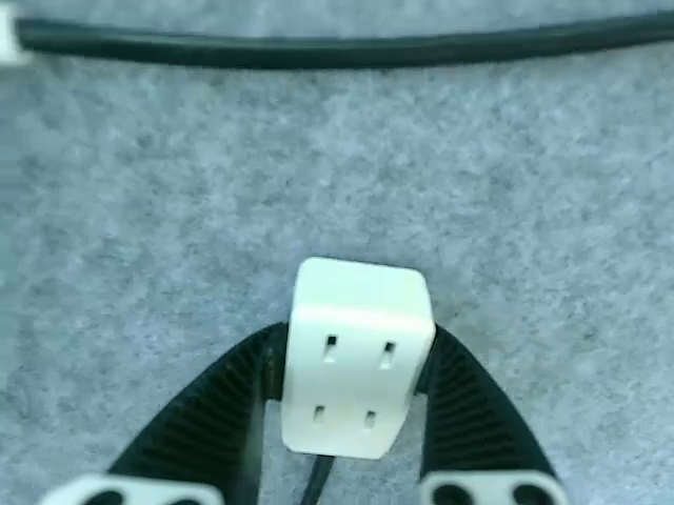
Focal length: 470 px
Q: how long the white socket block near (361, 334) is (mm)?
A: 56 millimeters
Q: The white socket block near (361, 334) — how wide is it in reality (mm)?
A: 33 millimeters
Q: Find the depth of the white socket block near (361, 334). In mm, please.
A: 109 millimeters
